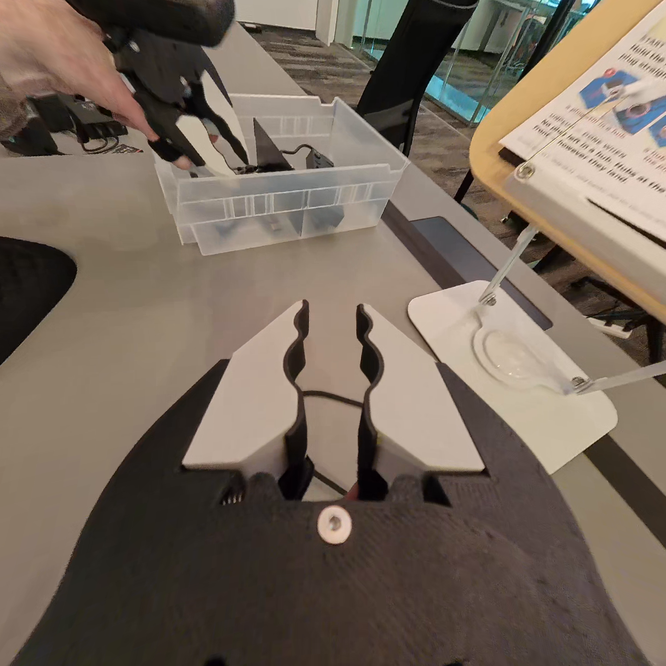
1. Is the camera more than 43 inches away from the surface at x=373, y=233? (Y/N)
N
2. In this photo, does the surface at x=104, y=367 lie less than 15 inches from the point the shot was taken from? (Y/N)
Y
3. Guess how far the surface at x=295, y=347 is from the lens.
4.0 inches
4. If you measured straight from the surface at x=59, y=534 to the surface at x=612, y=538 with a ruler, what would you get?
17.0 inches
